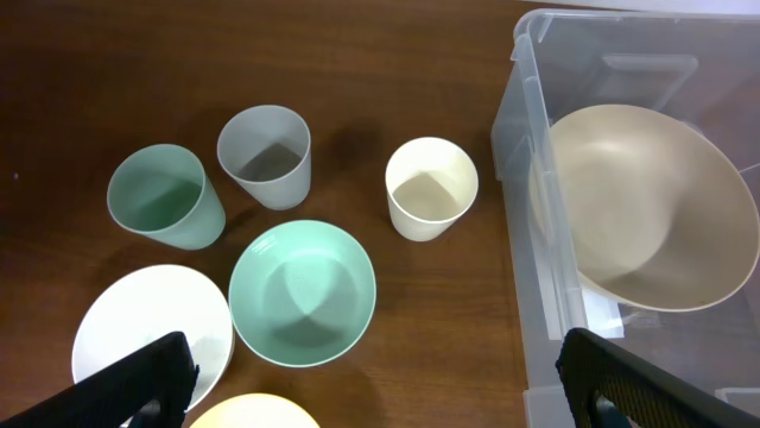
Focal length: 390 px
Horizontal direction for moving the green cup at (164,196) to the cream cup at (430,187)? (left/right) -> right
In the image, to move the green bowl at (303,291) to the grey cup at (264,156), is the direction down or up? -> up
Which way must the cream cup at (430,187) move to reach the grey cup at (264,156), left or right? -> left
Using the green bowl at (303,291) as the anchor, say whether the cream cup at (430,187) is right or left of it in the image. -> right
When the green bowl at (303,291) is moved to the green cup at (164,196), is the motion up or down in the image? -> up
